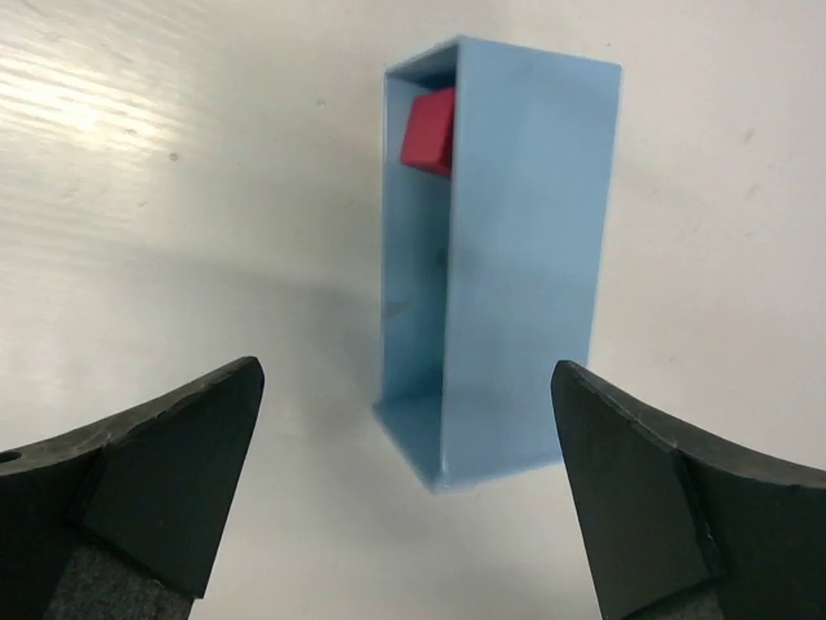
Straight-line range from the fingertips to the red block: 10.4cm.
